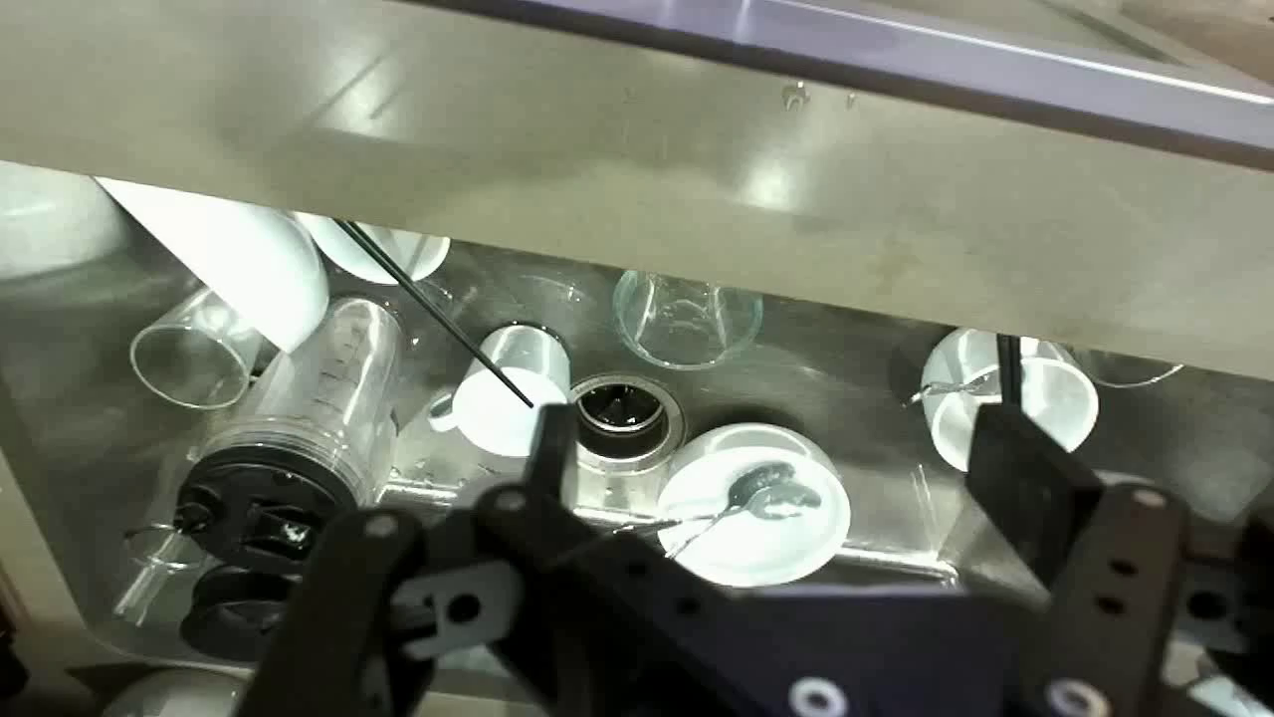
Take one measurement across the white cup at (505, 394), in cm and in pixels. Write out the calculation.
Real span ~ 10.4 cm
Edges: (470, 442), (550, 333)
Apparent span = sqrt((550 - 470)**2 + (442 - 333)**2) = 135 px
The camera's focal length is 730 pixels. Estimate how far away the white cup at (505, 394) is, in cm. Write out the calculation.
Depth = focal length * real span / apparent span = 730 * 10.4 / 135 = 56.2 cm
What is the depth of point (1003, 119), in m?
0.282
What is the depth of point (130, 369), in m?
0.514
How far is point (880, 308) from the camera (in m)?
0.336
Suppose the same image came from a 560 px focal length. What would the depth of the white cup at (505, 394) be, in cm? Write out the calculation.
Depth = focal length * real span / apparent span = 560 * 10.4 / 135 = 43.1 cm
